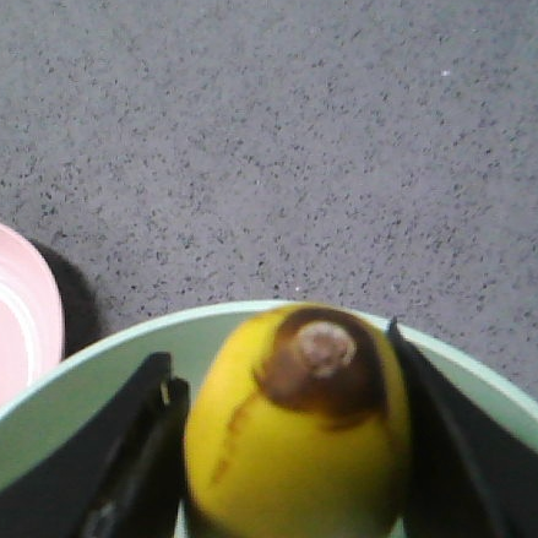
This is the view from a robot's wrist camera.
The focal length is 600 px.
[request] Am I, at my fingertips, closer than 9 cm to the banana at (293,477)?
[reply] Yes
